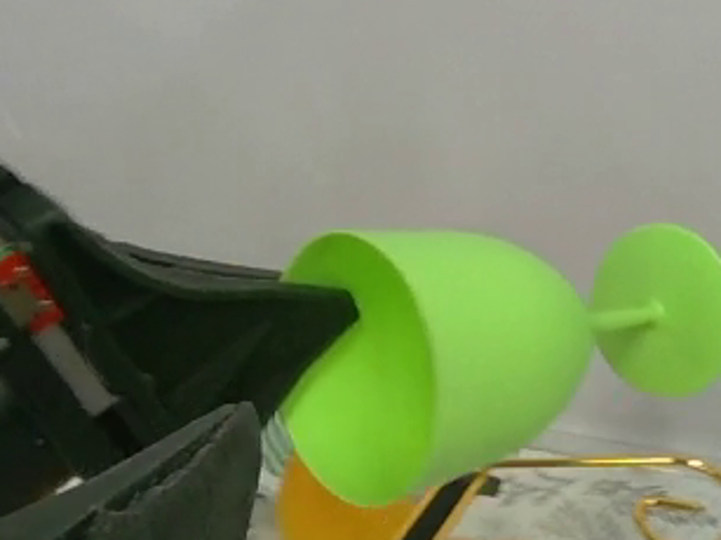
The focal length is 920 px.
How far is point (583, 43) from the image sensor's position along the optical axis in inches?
22.27

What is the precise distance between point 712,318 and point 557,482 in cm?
42.1

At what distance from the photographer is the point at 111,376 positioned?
235mm

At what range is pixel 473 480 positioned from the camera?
0.420m

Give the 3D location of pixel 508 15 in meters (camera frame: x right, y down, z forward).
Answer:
(0.093, -0.158, 0.572)

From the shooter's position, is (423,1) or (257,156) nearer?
(423,1)

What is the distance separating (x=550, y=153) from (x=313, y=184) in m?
0.188

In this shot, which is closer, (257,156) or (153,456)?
(153,456)

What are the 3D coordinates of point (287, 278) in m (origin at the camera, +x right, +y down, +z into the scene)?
(-0.022, 0.003, 0.305)

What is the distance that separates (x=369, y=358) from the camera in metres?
0.308

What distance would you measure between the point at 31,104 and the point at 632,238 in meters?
0.540

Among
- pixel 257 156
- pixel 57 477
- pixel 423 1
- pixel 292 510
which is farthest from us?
pixel 257 156

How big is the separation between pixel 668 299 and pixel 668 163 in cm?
25.7

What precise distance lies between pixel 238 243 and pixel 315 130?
0.144 metres

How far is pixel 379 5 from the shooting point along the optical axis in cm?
60.0

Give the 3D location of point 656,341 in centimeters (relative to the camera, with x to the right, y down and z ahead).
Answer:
(12.4, 3.0, 37.1)

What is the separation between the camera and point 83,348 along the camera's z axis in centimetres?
22.9

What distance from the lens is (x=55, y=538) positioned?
94 mm

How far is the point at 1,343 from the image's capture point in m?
0.225

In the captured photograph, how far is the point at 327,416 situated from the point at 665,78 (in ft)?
1.204

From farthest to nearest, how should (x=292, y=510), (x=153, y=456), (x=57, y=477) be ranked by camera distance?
(x=292, y=510), (x=57, y=477), (x=153, y=456)

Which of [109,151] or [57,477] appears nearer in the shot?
[57,477]

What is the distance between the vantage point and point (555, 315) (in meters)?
0.286
